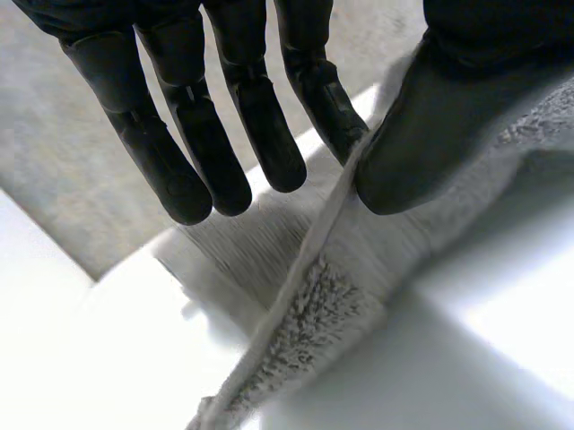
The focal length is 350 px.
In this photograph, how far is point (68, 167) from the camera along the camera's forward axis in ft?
2.01

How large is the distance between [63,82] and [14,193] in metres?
0.21

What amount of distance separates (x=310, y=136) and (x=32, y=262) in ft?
1.61

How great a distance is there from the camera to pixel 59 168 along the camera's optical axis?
608mm

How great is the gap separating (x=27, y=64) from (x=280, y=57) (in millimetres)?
419

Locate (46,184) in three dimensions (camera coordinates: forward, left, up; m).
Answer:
(0.609, 0.421, 0.059)

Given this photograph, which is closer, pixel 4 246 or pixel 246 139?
pixel 4 246

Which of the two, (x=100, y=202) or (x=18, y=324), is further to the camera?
(x=100, y=202)

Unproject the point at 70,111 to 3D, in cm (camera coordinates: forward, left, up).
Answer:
(59.1, 36.8, 18.1)

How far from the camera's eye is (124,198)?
2.123 ft

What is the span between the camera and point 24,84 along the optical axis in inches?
22.25

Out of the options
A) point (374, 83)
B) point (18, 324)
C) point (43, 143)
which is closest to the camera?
point (18, 324)

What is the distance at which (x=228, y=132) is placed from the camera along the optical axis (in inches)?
26.28

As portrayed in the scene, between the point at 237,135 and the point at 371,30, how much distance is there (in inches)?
13.29

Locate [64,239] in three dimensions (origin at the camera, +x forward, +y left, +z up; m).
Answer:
(0.639, 0.409, -0.040)

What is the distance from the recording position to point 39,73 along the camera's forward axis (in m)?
0.57

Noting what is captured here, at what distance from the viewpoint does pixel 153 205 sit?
26.13 inches

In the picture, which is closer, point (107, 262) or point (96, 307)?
point (96, 307)

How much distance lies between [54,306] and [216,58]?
0.48 m

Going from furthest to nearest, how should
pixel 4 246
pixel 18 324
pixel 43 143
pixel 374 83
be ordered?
pixel 374 83 > pixel 43 143 > pixel 4 246 > pixel 18 324

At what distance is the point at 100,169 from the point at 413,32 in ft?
2.18

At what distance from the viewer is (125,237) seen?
2.181 ft

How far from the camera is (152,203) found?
0.66 m
